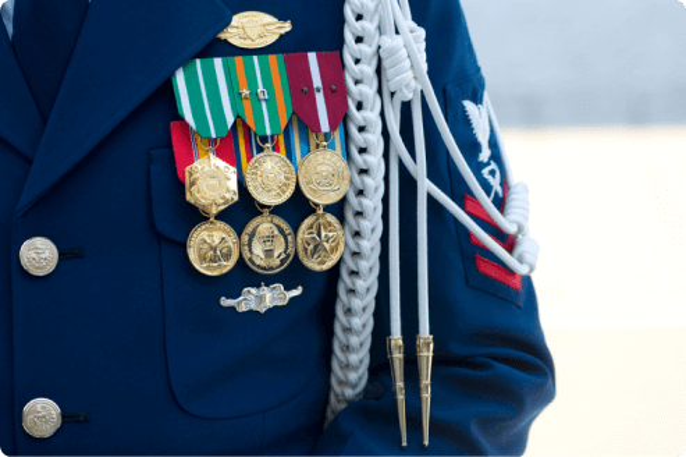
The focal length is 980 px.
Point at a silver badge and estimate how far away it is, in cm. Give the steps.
Pixel: (260, 298)
Opposite edges: (221, 304), (301, 291)
Size in the image = √((301 - 221)² + (304 - 291)²) = 81 px
Actual size ≈ 5.1 cm
Depth = focal length × actual size / size in the image = 980 × 5.1 / 81 = 61.7 cm
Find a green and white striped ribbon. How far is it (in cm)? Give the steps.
Pixel: (206, 96)
Opposite edges: (195, 59), (217, 137)
Size in the image = √((217 - 195)² + (137 - 59)²) = 81 px
Actual size ≈ 4.9 cm
Depth = focal length × actual size / size in the image = 980 × 4.9 / 81 = 59.3 cm
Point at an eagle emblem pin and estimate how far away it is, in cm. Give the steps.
Pixel: (253, 29)
Opposite edges: (217, 35), (291, 25)
Size in the image = √((291 - 217)² + (35 - 25)²) = 75 px
Actual size ≈ 4.6 cm
Depth = focal length × actual size / size in the image = 980 × 4.6 / 75 = 60.1 cm
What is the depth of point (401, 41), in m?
0.60
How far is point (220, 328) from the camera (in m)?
0.62
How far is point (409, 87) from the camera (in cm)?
60.9
